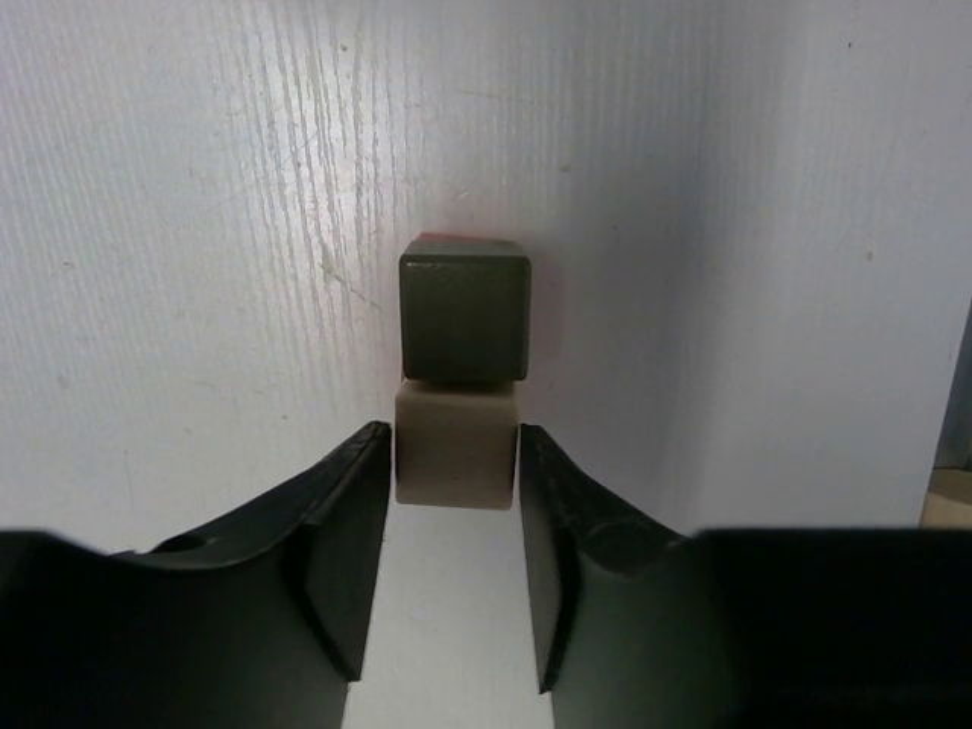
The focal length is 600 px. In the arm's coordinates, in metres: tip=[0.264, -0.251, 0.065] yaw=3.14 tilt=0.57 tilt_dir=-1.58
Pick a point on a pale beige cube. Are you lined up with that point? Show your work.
Pale beige cube: pixel (453, 432)
Going straight down, the gripper lands at: (453, 437)
Error right in the picture ≈ 0.001 m
Error up in the picture ≈ 0.005 m
Picture right, in the arm's axes = (cos(yaw), sin(yaw)) = (cos(3.14), sin(3.14)) = (-1.000, 0.002)
Picture up, in the arm's axes = (-sin(yaw), cos(yaw)) = (-0.002, -1.000)
Move = error right * picture right + error up * picture up = 0.001 * (-1.000, 0.002) + 0.005 * (-0.002, -1.000) = (-0.001, -0.005) m
New position = tip + move = (0.264, -0.251) + (-0.001, -0.005) = (0.263, -0.256) m
Length of the move = sqrt((-0.001)^2 + (-0.005)^2) = 0.005 m
Lined up (within 0.02 m)? 0.005 < 0.02, so yes
